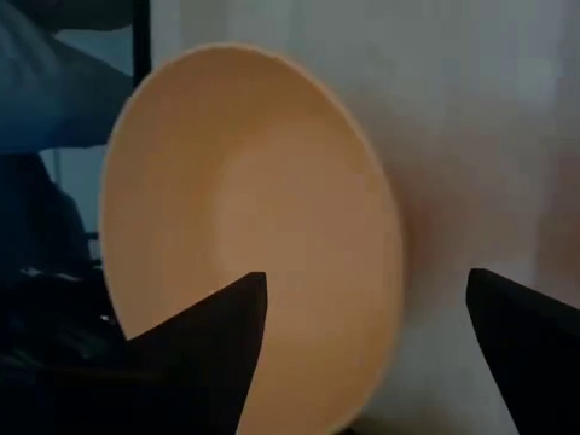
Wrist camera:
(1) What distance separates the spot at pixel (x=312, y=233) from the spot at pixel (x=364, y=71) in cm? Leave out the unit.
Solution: 8.2
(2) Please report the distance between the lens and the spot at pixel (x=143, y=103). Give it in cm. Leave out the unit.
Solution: 18.0
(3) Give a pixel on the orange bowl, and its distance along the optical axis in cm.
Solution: (x=251, y=230), 22.1 centimeters
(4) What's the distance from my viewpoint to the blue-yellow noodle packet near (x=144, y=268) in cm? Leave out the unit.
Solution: Not in the image
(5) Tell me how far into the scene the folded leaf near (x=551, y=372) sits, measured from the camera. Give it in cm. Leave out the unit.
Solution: Not in view
